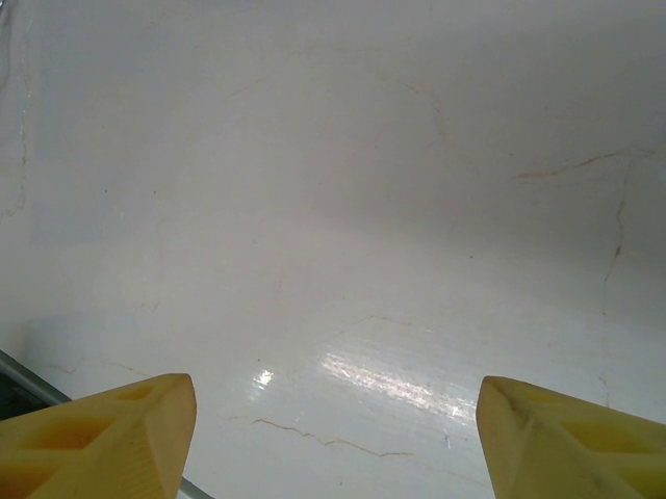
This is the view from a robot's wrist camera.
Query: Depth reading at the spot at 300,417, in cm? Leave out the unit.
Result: 22.0
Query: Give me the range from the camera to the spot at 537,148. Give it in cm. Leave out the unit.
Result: 15.8
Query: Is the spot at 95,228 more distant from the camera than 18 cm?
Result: yes
